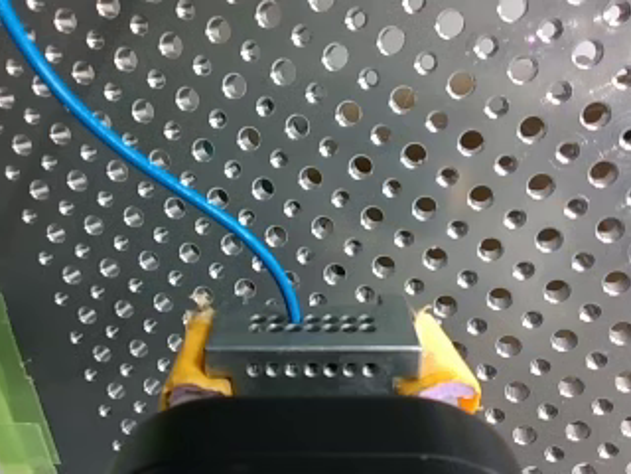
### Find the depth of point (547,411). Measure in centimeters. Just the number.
24.0

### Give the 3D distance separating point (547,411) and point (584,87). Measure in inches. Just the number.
4.9

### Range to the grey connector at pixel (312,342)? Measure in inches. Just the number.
4.3

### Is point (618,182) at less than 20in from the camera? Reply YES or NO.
YES

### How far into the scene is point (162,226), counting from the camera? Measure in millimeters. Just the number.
250

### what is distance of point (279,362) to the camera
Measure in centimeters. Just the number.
11.0

